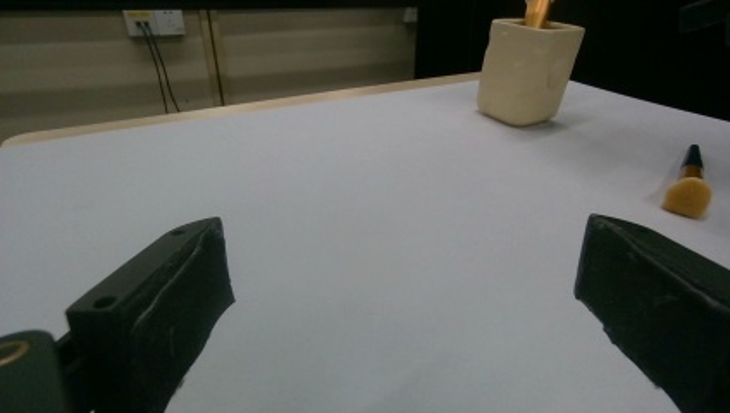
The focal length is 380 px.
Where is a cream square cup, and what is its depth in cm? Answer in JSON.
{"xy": [531, 55], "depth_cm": 39.8}
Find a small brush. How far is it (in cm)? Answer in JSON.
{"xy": [687, 195], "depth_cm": 29.5}
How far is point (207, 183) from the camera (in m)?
0.306
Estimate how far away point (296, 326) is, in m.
0.193
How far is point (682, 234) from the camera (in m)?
0.277
